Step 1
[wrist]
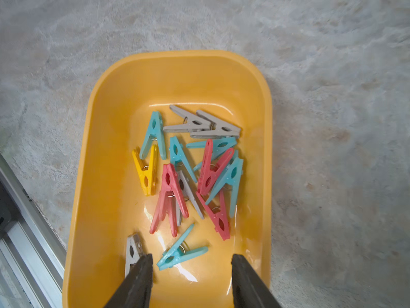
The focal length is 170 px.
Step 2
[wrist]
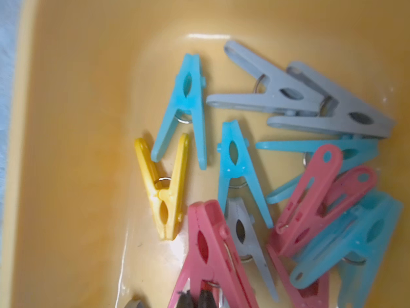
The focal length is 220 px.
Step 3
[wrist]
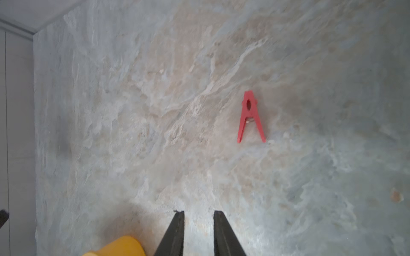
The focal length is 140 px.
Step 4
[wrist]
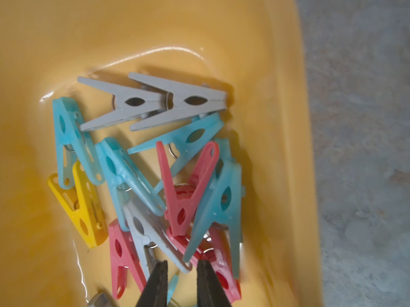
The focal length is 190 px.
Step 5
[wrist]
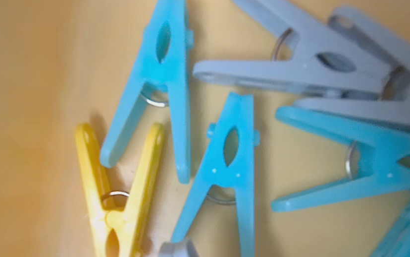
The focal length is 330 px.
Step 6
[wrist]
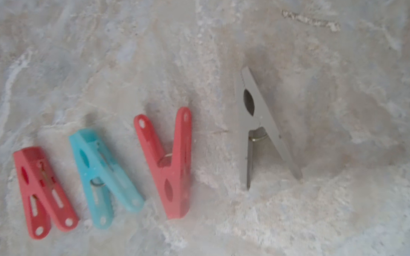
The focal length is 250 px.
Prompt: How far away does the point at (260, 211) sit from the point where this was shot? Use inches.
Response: about 5 inches

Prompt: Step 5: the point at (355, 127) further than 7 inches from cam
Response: no

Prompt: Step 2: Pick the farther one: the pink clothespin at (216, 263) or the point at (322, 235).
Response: the point at (322, 235)

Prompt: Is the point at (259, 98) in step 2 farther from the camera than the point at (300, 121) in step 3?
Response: no

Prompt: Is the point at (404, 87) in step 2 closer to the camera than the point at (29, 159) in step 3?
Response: yes

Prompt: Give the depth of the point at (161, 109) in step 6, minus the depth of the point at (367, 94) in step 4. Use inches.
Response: 2 inches

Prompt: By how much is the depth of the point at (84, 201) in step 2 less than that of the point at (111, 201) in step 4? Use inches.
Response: 1 inch

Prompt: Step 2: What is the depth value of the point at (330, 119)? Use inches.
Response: about 4 inches

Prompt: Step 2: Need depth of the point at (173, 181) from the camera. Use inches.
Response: about 5 inches

